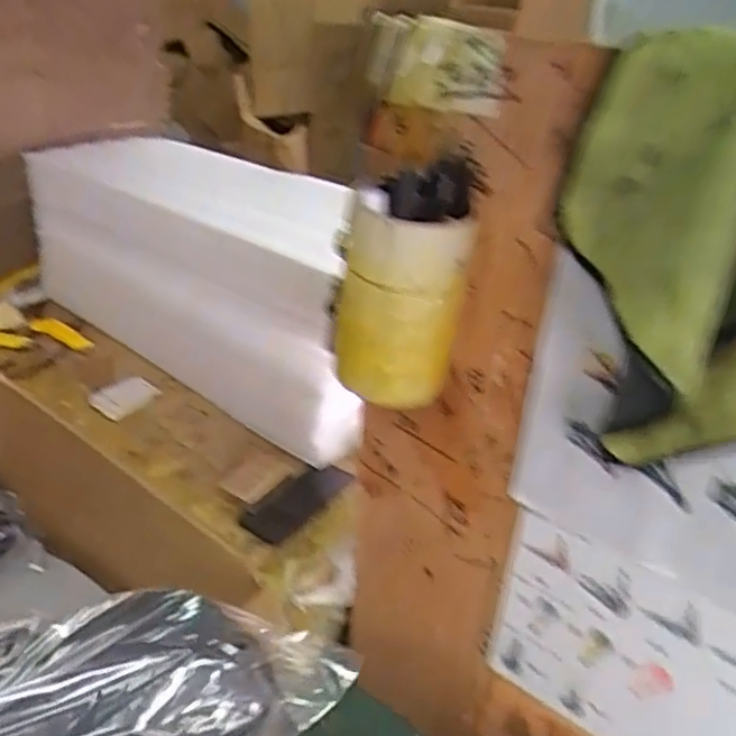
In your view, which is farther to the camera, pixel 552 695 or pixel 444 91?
pixel 552 695

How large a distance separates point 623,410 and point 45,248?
4.059 feet

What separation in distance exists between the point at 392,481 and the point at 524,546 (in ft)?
0.434

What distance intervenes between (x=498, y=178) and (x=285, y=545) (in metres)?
0.561

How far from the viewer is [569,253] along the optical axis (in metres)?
0.433

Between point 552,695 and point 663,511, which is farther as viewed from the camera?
point 552,695

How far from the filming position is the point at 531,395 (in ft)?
1.599

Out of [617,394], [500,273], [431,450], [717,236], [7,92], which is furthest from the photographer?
[7,92]

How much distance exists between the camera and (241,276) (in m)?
1.010

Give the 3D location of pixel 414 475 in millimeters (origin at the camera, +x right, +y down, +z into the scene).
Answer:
(41, 94, 598)

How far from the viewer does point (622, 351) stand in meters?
0.423

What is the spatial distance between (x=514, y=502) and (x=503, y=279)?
0.178 m

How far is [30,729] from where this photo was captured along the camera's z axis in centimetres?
32.0

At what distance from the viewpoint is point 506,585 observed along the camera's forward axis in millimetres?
580

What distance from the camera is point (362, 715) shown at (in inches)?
29.89

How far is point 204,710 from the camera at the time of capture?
13.44 inches

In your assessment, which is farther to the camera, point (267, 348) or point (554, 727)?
point (267, 348)

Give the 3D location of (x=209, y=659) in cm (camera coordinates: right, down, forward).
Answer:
(-8.2, 15.0, 35.1)

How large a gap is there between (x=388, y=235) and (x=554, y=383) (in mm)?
158

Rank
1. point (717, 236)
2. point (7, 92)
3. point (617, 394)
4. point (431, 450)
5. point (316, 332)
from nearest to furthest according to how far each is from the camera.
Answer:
1. point (717, 236)
2. point (617, 394)
3. point (431, 450)
4. point (316, 332)
5. point (7, 92)

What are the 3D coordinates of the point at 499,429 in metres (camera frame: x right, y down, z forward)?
(0.102, 0.047, 0.530)

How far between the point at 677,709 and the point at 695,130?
42.2cm

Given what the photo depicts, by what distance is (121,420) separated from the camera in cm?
108.1
